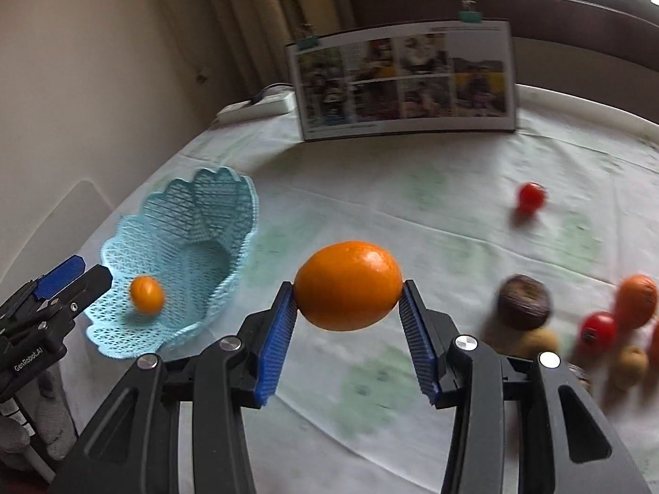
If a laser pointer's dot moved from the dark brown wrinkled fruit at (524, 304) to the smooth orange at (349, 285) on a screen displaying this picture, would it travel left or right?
left
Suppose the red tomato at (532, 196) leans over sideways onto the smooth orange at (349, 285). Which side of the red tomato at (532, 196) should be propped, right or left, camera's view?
left
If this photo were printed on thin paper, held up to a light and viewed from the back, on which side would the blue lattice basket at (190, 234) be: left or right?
right
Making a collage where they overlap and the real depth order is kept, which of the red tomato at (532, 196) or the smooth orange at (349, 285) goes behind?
the red tomato
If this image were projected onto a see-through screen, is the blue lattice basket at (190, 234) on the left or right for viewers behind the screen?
right
